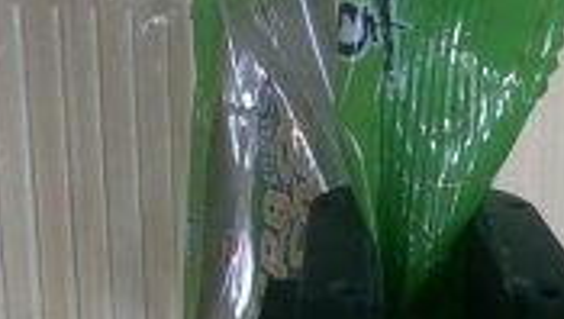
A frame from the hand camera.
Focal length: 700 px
Find the real distance, not the image one, between point x=33, y=143 and point x=546, y=252. (in mm)
173
Camera-to-point x=526, y=46 range? (in mm)
80
Checking: how far is point x=539, y=291 from my camera right now? (in mm)
72
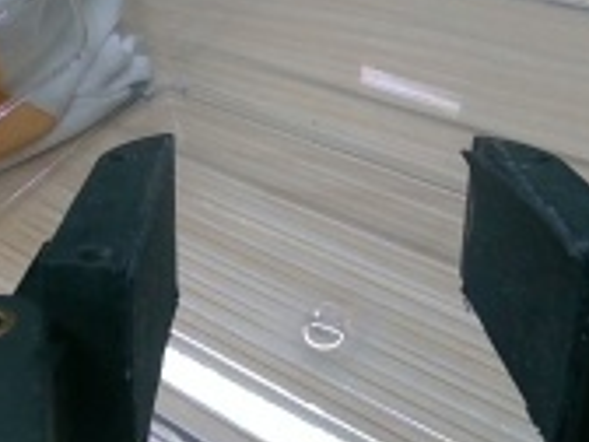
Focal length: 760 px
Find the real distance, not the image one, between point x=268, y=229 and point x=131, y=356. (in mm)
181
Camera-to-point x=131, y=356 range? (in mm)
75
Checking: how far is point x=538, y=85 from my camera right now? (in mm)
301
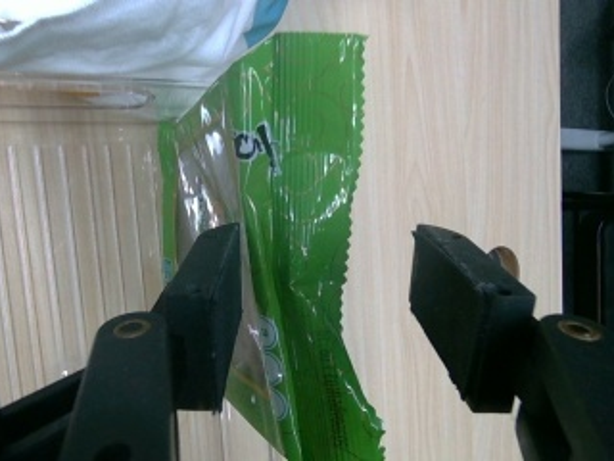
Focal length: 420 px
Find the real distance, not the image one, between point x=50, y=164 and point x=281, y=298. (in mm)
159
Camera-to-point x=281, y=298 range? (in mm)
102
Checking: how far is point x=488, y=269 from my camera right now? (in mm)
79
